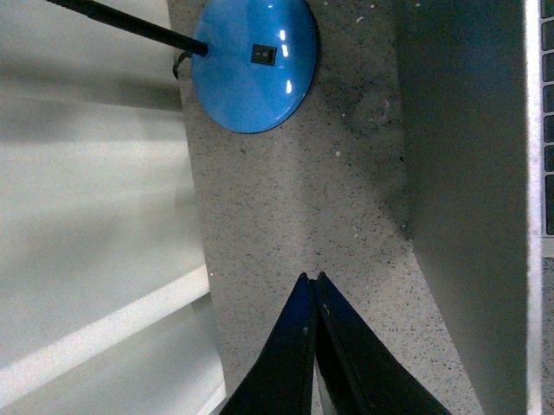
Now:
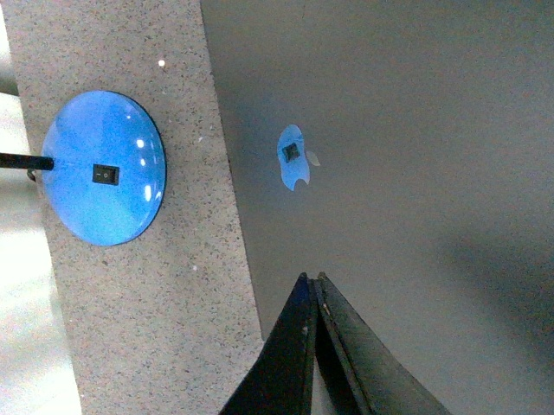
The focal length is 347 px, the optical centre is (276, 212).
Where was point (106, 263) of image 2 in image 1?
[244, 151]
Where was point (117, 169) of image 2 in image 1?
[274, 49]
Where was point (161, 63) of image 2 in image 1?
out of view
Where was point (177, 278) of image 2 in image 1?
[317, 164]
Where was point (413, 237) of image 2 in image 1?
out of view
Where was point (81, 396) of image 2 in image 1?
[210, 274]
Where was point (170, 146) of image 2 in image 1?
[324, 30]
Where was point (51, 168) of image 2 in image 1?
[205, 53]
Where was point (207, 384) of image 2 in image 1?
[337, 266]
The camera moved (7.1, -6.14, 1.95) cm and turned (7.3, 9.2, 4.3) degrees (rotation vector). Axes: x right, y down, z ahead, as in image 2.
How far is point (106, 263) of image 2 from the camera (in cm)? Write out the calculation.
Match in image 1: (244, 151)
Lens distortion: small
With the camera's turn undone = (244, 151) rotated by (-7.3, -9.2, -4.3) degrees = (184, 199)
Parallax in x = 184 - 106 = 78 px
Pixels from centre = 184 - 276 = -92 px
Depth = (focal length * move right - pixels from centre * move ahead) / parallax = (347 * 7.1 - (-92) * 1.95) / 78 = (2463.7 - (-179.4)) / 78 = 2643.1 / 78 = 33.9 cm
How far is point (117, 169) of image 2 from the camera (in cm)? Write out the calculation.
Match in image 1: (274, 49)
Lens distortion: small
With the camera's turn undone = (274, 49) rotated by (-7.3, -9.2, -4.3) degrees = (209, 101)
Parallax in x = 209 - 117 = 92 px
Pixels from centre = 209 - 276 = -67 px
Depth = (focal length * move right - pixels from centre * move ahead) / parallax = (347 * 7.1 - (-67) * 1.95) / 92 = (2463.7 - (-130.65)) / 92 = 2594.35 / 92 = 28.2 cm
